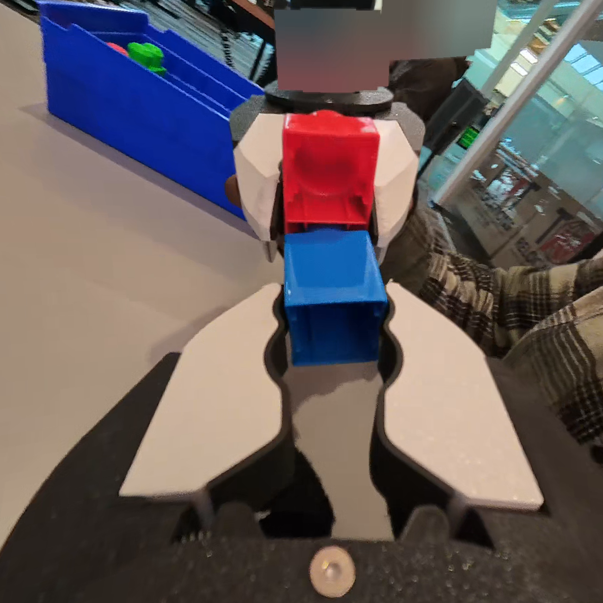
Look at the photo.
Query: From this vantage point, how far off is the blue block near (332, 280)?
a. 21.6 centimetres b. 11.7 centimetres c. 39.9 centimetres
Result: b
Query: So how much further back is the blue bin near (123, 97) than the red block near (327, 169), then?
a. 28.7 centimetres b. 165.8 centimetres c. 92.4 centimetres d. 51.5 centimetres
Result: a
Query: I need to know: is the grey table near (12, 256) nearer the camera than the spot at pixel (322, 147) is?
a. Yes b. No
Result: b
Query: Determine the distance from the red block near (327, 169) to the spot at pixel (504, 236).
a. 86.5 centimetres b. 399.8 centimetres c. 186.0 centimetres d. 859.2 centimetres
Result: b
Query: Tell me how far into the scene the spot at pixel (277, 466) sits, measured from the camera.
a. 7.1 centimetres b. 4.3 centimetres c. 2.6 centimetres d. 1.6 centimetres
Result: a
